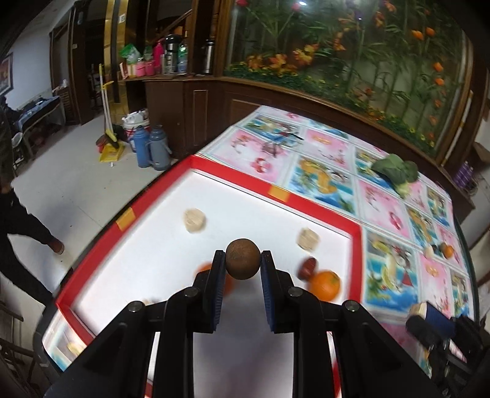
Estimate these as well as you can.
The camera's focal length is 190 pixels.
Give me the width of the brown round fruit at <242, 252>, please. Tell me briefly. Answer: Looks like 22mm.
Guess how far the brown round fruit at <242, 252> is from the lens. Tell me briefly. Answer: Maybe 117mm.
